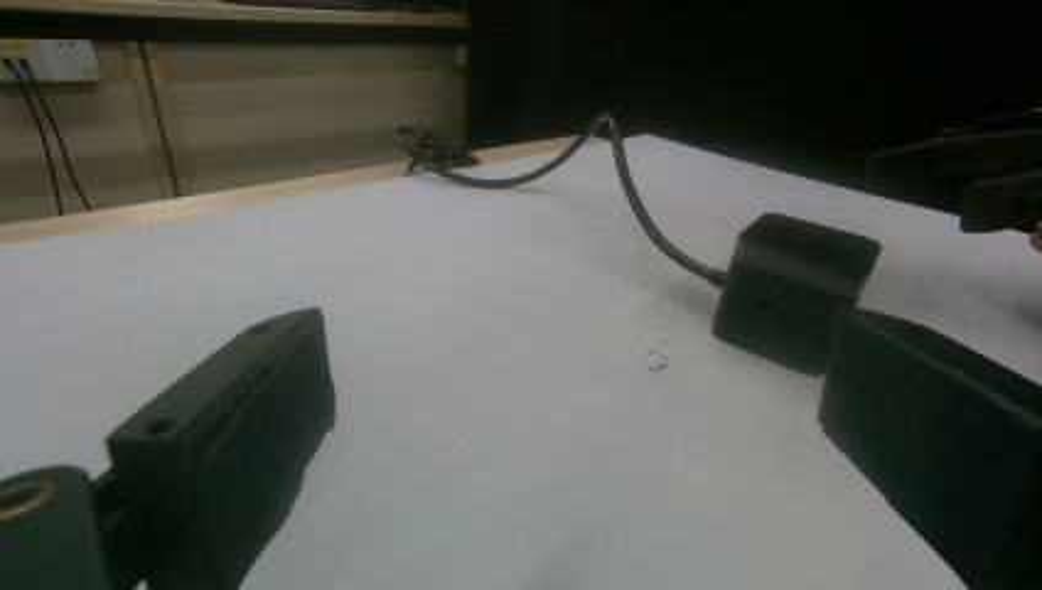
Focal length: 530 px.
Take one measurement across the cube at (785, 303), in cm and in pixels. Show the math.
True size: about 7.4 cm
Opposite edges: (765, 355), (817, 225)
Apparent size = sqrt((817 - 765)^2 + (355 - 225)^2) = 140 px
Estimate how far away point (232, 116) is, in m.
1.311
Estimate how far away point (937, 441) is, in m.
0.069
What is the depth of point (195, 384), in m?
0.066
